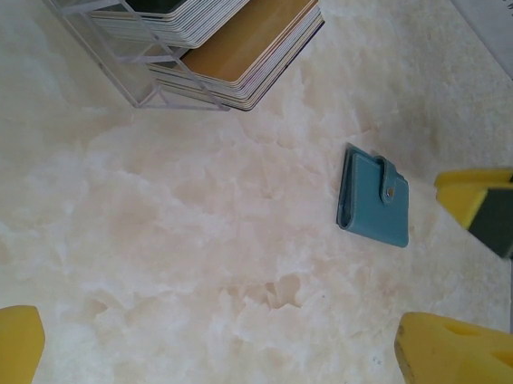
**Estimate the left/right move needed to align the gripper with the rack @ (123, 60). Report lengths in inches. Answer in JSON. Count right as positive.**
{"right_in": -2}

**How far does the TCP still need to travel forward to reach the level of the rack in inches? Answer in JSON.**
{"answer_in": 6}

